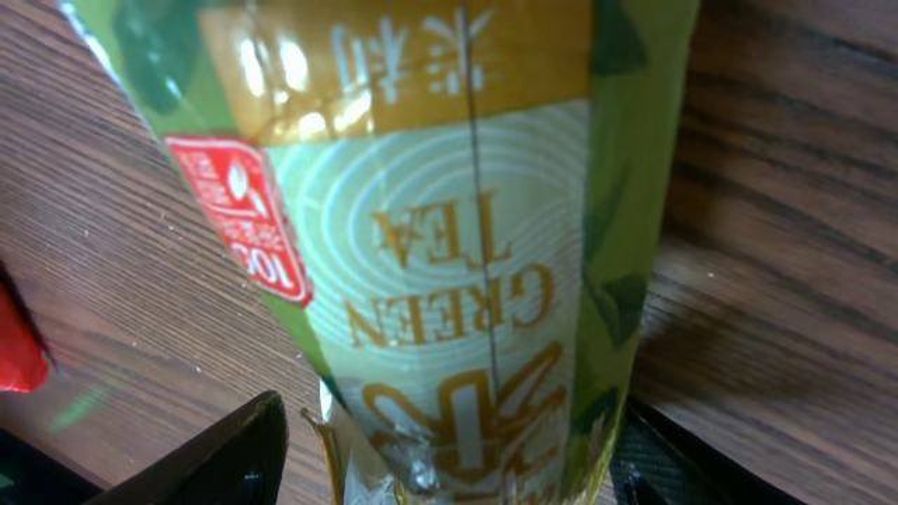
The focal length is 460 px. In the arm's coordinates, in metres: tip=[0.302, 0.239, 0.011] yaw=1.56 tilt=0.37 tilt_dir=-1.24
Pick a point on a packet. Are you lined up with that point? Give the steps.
Packet: at (418, 145)
Where the gripper would land: (471, 357)
Offset right in the image: about 0.004 m
Offset up in the image: about 0.064 m
Image right, in the arm's axes = (cos(yaw), sin(yaw)) = (cos(1.56), sin(1.56)) = (0.011, 1.000)
Image up, in the arm's axes = (-sin(yaw), cos(yaw)) = (-1.000, 0.011)
Move = offset right * image right + offset up * image up = 0.004 * (0.011, 1.000) + 0.064 * (-1.000, 0.011) = (-0.064, 0.005) m
New position = tip + move = (0.302, 0.239) + (-0.064, 0.005) = (0.238, 0.244) m
Distance to move = sqrt((-0.064)^2 + 0.005^2) = 0.064 m
Lined up (within 0.02 m)? 0.064 >= 0.02, so no
